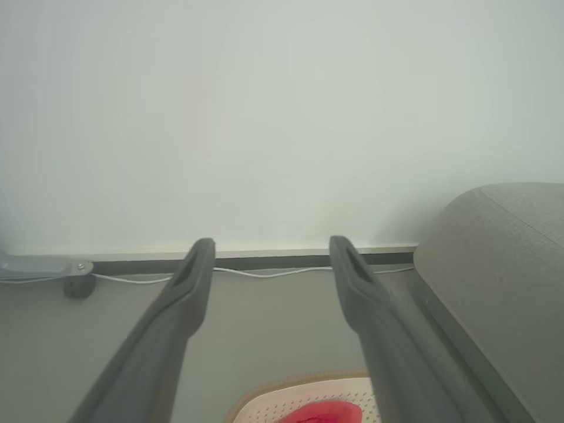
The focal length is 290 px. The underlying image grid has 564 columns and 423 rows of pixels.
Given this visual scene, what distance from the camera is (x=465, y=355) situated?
1.836 ft

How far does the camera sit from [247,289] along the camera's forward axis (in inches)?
27.69

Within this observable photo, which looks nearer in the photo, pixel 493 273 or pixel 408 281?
pixel 493 273

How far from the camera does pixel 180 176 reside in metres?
0.588

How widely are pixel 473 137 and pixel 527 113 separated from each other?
13.5cm

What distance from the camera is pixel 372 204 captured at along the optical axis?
73.0 cm

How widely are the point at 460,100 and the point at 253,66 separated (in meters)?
0.437

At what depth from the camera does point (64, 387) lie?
1.503 feet

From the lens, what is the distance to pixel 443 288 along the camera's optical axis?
597 mm

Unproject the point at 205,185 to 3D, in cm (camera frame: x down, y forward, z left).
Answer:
(-5.6, 60.9, 16.1)

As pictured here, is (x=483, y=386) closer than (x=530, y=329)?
No

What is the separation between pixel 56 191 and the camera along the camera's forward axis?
0.552 m

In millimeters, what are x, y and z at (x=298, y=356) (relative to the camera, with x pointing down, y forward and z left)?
(295, 569, -34)

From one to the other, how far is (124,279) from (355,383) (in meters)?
0.561

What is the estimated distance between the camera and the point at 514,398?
17.23 inches

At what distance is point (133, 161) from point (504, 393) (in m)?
0.786

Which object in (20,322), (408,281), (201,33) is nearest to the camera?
(201,33)

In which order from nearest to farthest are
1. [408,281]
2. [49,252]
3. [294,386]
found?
[294,386], [49,252], [408,281]

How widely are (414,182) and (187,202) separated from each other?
0.543m

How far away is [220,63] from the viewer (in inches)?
19.12

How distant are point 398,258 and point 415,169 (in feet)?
0.960

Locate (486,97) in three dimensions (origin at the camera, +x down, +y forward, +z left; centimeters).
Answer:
(-24.5, 61.2, -43.8)
